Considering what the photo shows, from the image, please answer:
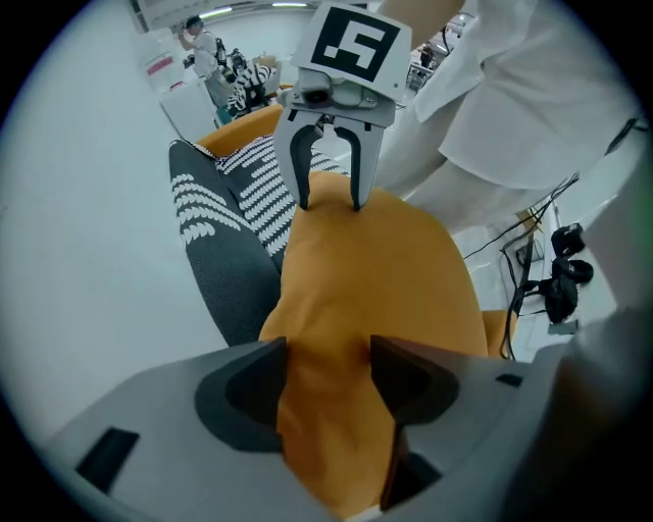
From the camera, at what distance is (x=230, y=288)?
263 millimetres

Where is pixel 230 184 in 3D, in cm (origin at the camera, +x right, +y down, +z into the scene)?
(-48.8, -40.0, 65.1)

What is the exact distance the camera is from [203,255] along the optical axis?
26.1cm

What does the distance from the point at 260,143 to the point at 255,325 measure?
100.4 cm

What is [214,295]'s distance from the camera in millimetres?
237

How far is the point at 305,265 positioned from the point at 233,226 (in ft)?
1.254

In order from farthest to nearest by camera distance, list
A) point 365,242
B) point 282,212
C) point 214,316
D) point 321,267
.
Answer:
point 282,212
point 214,316
point 365,242
point 321,267

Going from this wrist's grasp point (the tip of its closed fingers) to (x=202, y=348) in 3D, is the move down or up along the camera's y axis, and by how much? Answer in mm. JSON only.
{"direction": "down", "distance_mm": 62}

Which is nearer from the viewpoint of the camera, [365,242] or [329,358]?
[329,358]

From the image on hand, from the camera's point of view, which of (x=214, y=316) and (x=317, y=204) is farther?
(x=214, y=316)

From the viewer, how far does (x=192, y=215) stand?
0.952 feet

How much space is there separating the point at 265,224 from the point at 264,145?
0.567 meters

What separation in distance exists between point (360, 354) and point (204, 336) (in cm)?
21.8

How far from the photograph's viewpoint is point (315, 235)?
15.9cm

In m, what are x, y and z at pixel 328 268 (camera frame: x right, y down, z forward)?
(0.001, 0.005, 0.133)

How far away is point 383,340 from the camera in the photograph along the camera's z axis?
0.080 metres

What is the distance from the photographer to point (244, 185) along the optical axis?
0.647 meters

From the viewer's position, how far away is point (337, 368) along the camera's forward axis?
92mm

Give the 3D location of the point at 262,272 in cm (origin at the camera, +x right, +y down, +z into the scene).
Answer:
(-16.8, 2.5, 38.4)

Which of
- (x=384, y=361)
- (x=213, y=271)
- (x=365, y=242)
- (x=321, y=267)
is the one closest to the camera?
(x=384, y=361)

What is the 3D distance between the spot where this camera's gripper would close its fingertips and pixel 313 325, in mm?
20

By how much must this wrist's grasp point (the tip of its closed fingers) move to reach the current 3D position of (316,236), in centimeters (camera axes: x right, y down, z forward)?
(-1.8, -8.2, 4.8)

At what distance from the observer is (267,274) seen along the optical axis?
1.323 ft

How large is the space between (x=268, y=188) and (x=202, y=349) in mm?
674

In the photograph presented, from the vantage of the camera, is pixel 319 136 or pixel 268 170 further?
pixel 268 170

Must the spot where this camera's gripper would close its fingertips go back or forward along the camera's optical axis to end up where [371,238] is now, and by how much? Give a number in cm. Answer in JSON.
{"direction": "forward", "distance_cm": 5.4}

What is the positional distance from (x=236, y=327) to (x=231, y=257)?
161 millimetres
